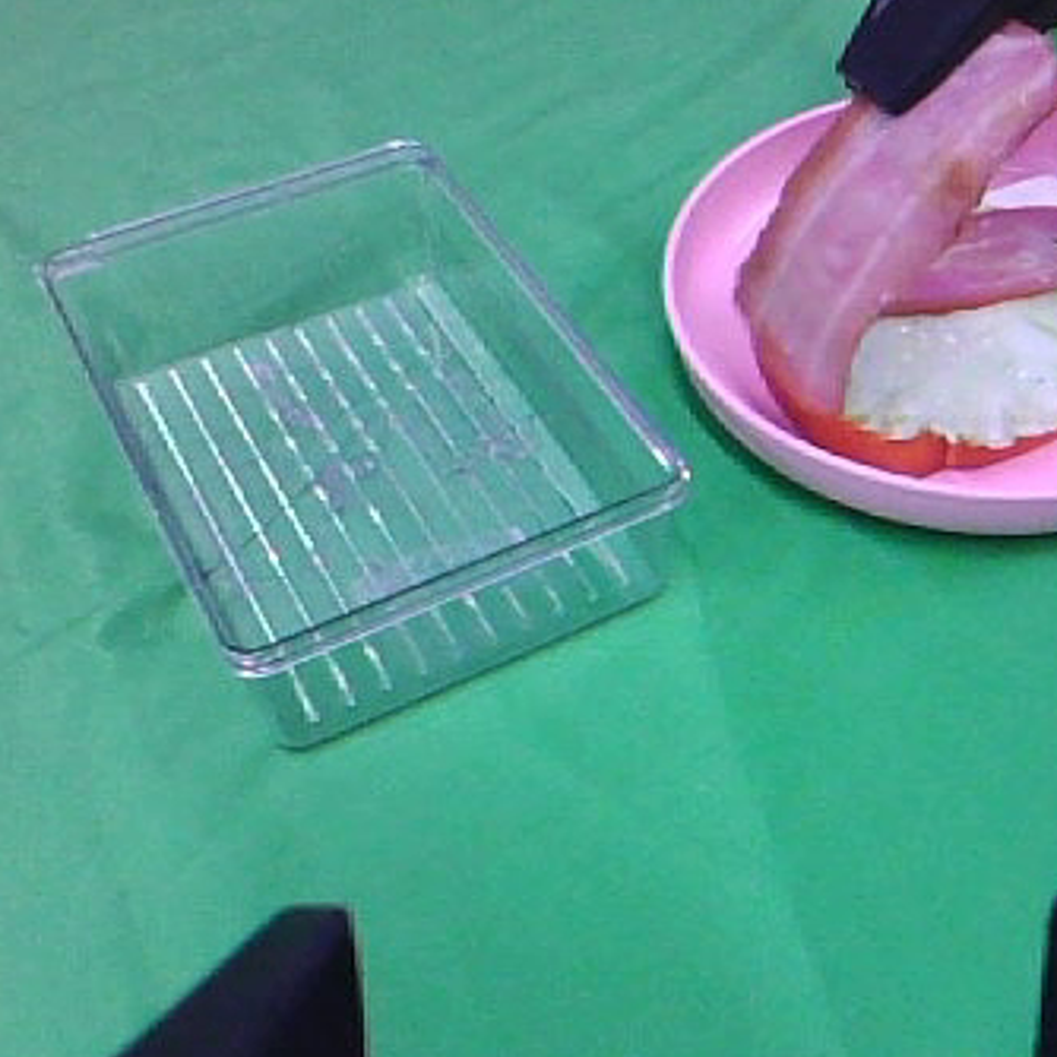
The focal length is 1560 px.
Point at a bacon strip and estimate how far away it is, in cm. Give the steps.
Location: (878, 194)
Opposite edges: (760, 369), (1005, 26)
Span in the image = √((1005 − 760)² + (369 − 26)²) = 422 px
True span ≈ 12.0 cm
Distance from the camera = focal length × true span / span in the image = 1560 × 12.0 / 422 = 44.4 cm
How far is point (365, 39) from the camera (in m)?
0.665
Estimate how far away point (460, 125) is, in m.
0.625
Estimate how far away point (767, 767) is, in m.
0.425
